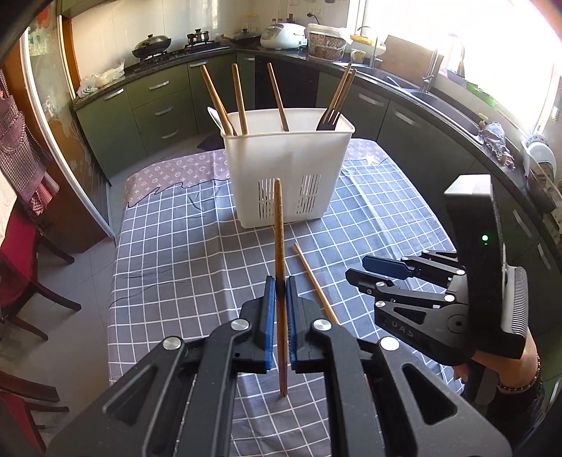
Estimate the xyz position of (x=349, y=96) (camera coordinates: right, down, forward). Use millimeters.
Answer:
(320, -609, 808)

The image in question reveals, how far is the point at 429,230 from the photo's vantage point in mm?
338

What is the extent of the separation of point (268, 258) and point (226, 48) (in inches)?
69.09

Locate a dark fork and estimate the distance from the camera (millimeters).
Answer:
[328,121], 242 millimeters

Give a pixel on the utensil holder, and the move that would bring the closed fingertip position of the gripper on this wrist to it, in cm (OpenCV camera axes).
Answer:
(288, 165), offset (1.1, -10.7, 10.4)

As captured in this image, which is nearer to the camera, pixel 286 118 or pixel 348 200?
pixel 286 118

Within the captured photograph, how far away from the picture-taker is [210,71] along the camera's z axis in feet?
4.15

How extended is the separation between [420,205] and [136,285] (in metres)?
0.53

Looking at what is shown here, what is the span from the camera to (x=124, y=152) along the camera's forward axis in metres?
1.29

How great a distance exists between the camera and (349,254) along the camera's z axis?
0.30m

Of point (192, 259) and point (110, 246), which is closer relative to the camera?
point (192, 259)

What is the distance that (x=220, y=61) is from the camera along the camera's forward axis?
124.2cm

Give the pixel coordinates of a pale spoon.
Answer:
(216, 118)

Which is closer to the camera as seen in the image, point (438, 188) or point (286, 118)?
point (286, 118)

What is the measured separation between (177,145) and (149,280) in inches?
66.70

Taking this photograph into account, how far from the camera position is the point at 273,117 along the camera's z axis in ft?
0.79

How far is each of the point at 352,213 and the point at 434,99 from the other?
3.406ft

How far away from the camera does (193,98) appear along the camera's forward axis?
4.475ft

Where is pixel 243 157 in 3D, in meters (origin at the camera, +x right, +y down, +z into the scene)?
(-0.037, -0.075, 0.212)

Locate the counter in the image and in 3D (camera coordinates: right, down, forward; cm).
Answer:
[130, 78], at (-99.8, -101.3, 91.2)

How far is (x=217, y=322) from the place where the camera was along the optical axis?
0.788 ft
